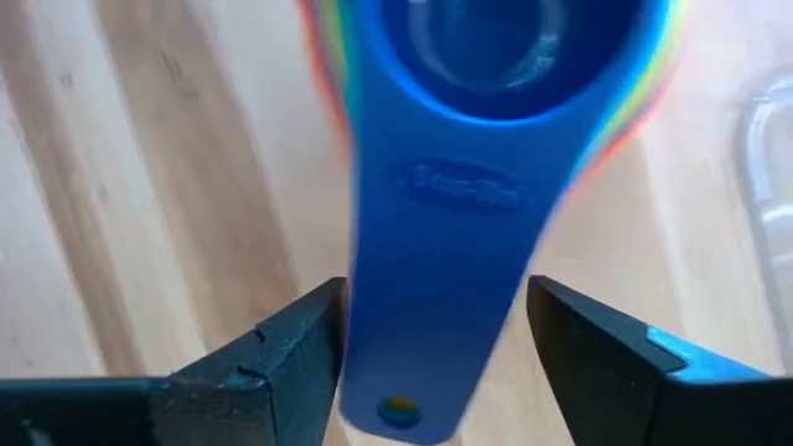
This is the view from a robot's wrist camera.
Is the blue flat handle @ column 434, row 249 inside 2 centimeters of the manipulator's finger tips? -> No
